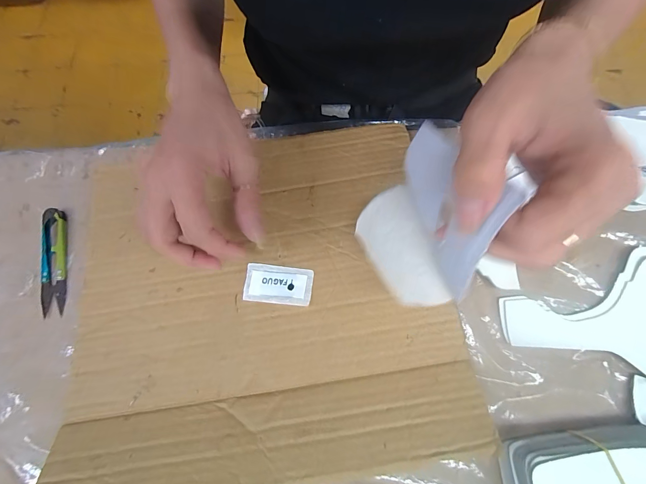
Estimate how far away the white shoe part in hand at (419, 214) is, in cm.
19.6
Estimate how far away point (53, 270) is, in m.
0.275
